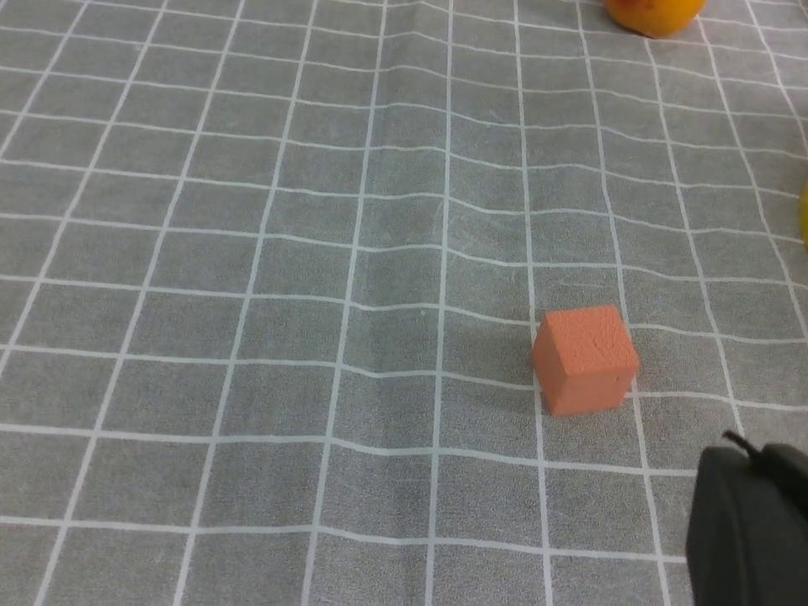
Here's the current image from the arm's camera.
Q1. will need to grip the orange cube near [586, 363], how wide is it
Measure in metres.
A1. 0.048

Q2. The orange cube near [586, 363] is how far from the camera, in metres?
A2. 0.334

